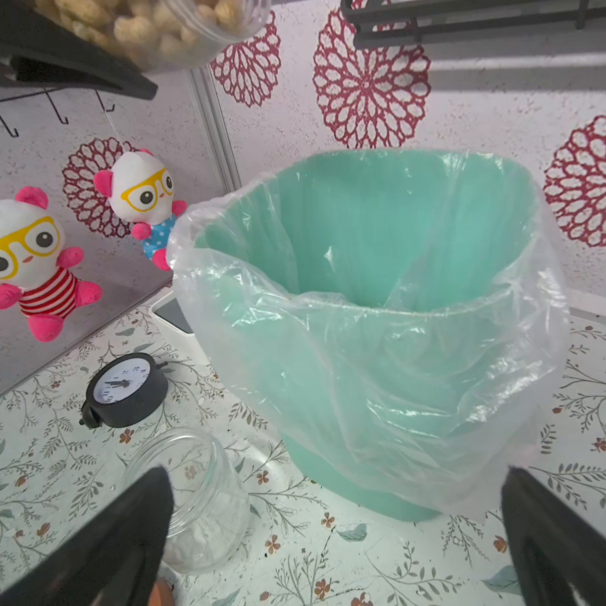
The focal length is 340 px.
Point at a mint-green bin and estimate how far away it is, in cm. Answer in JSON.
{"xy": [370, 283], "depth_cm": 39.2}
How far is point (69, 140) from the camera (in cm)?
55.6
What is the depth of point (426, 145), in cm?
54.0
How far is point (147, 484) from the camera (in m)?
0.085
